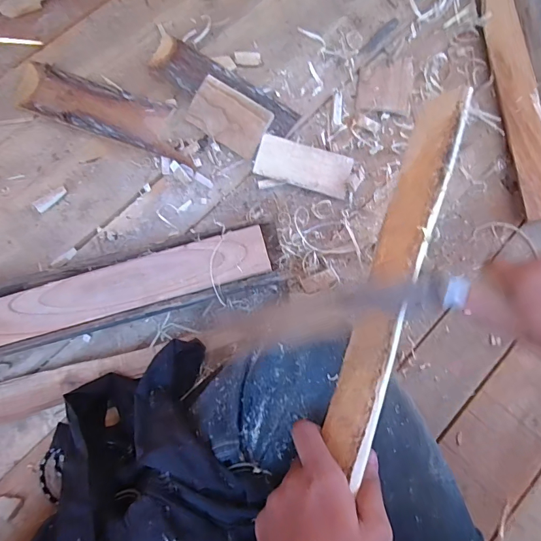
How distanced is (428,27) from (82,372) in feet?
2.474

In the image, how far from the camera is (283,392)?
1.092 feet

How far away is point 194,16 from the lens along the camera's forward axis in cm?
68.0

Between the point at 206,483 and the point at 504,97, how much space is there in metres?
0.654

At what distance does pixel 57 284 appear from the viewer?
0.487 meters

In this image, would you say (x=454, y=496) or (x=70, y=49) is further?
(x=70, y=49)

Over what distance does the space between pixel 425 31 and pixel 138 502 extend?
0.774 meters

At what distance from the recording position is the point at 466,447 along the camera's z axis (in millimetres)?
494

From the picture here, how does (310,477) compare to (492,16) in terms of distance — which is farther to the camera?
(492,16)

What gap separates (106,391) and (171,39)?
538mm

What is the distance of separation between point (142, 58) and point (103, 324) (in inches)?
17.61

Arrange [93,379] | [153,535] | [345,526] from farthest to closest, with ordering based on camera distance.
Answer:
[93,379]
[153,535]
[345,526]

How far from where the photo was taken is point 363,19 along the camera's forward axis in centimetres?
67.0

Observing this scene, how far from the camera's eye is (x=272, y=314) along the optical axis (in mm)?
520

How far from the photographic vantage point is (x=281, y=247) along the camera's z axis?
0.554 metres

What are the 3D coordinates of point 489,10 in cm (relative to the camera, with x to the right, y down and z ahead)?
(34.8, -41.3, 62.8)

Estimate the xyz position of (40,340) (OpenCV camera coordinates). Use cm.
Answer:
(-27.9, 8.5, 48.0)

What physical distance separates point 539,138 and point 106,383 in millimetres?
668

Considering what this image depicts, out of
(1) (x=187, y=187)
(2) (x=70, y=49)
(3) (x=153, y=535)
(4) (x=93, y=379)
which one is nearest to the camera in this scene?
(3) (x=153, y=535)

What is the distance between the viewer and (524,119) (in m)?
0.574

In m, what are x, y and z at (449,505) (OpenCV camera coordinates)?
(0.150, 0.197, 0.331)

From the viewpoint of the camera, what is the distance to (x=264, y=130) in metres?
0.571

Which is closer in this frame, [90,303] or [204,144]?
[90,303]
